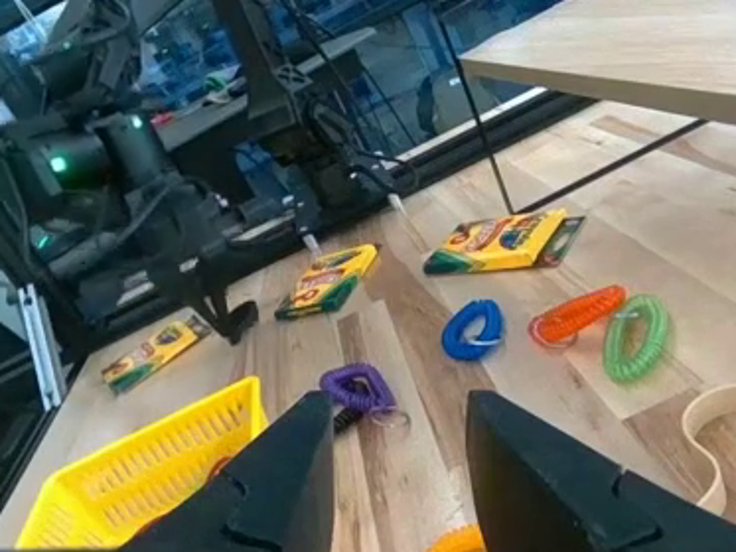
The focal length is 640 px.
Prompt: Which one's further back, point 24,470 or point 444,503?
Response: Point 24,470.

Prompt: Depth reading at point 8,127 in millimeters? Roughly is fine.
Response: Roughly 463 mm.

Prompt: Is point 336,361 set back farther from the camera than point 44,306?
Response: No.

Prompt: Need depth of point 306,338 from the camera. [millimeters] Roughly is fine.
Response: Roughly 540 mm.

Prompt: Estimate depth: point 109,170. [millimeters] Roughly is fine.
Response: Roughly 502 mm.

